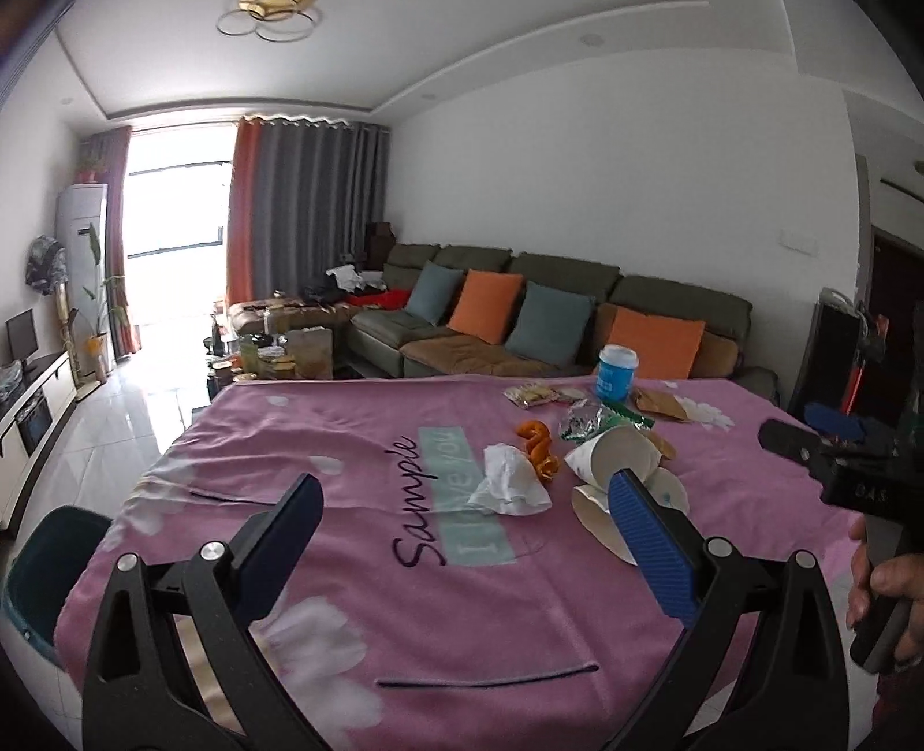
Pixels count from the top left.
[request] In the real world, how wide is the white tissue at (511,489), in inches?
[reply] Close to 2.1 inches.
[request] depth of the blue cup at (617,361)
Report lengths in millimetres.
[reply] Maybe 447 millimetres.
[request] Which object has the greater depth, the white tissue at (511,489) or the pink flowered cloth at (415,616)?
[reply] The white tissue.
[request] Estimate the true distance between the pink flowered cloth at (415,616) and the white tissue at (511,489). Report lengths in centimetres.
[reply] I'd say 12.3 centimetres.
